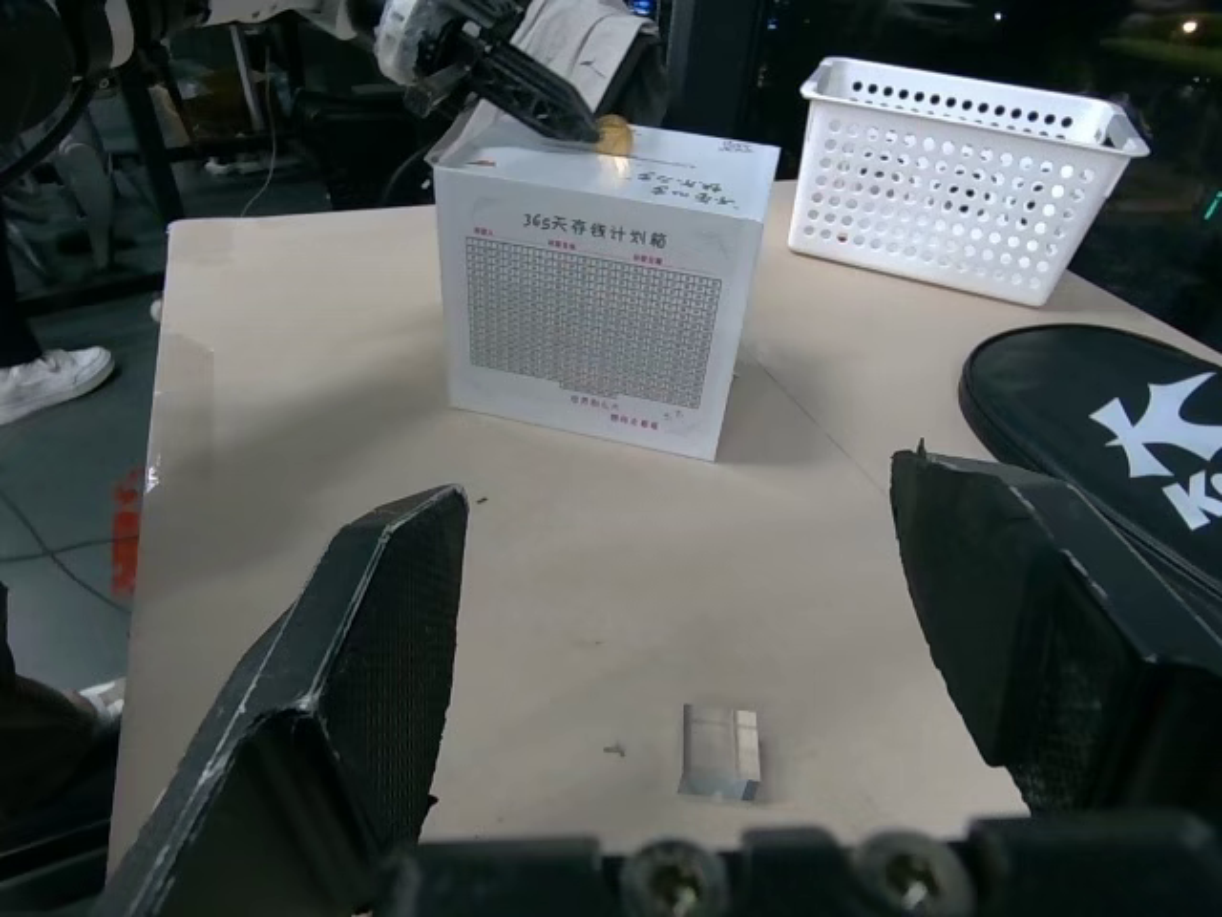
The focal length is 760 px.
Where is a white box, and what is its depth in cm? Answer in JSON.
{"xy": [596, 272], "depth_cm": 37.8}
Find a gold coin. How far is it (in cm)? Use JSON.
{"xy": [613, 128], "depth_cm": 42.9}
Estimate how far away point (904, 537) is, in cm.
10.0
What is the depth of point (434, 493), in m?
0.10
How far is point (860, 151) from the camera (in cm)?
57.6
